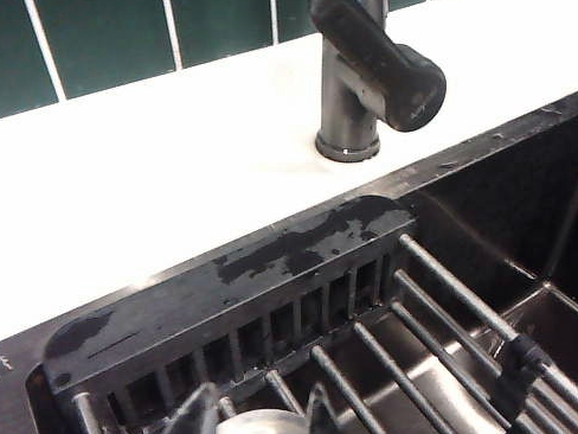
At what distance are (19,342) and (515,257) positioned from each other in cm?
39.6

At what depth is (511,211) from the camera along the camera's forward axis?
1.405 feet

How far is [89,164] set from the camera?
1.189 ft

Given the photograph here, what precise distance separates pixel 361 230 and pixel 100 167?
182 mm

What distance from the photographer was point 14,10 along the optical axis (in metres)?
0.298

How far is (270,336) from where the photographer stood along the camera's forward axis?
312 millimetres

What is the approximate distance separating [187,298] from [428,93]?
0.170 m

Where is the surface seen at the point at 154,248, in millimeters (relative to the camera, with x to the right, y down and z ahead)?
(-78, 18, 321)

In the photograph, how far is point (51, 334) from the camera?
27.1 centimetres

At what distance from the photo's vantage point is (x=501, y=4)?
49.9 centimetres

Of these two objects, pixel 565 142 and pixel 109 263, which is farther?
pixel 565 142

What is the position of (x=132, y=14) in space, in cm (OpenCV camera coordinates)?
(-9.7, -12.5, 33.2)

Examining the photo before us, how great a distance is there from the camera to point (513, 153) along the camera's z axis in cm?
38.7

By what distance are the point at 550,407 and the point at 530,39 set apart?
38.8cm

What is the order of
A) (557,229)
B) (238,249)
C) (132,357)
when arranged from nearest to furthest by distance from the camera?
1. (132,357)
2. (238,249)
3. (557,229)

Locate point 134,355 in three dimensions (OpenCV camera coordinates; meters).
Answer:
(-0.072, 0.064, 0.259)

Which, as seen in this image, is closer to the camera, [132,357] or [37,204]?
[132,357]

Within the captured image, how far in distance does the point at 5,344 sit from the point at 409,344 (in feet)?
0.768

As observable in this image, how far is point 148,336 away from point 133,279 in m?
0.046

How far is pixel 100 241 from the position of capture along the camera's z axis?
327 mm

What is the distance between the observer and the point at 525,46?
508 mm

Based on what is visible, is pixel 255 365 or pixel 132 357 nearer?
pixel 132 357

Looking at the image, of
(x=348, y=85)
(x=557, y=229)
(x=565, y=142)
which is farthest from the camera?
(x=557, y=229)
